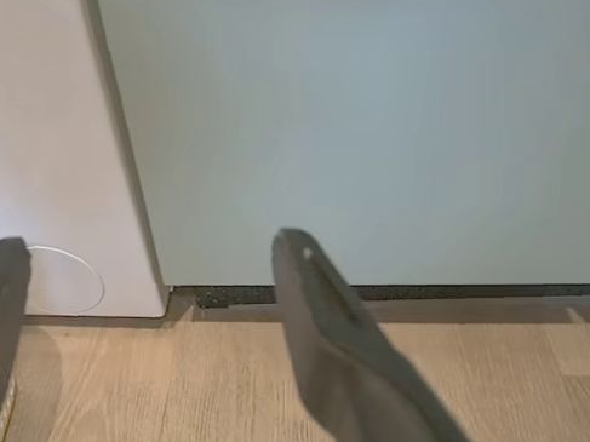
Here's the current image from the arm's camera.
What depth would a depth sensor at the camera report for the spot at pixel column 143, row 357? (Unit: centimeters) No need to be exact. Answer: About 63 cm.
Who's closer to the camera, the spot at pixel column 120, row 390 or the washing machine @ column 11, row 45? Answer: I'd say the washing machine @ column 11, row 45.
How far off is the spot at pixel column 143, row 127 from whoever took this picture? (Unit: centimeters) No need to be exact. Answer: Maybe 46 cm.
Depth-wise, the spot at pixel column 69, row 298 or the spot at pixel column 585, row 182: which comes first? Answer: The spot at pixel column 585, row 182 is closest.
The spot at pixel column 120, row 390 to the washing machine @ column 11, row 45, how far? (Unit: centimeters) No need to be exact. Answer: roughly 37 cm
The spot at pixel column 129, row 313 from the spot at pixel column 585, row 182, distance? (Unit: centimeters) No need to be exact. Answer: My estimate is 43 cm.
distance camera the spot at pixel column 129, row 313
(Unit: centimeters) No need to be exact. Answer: 63 cm, roughly.
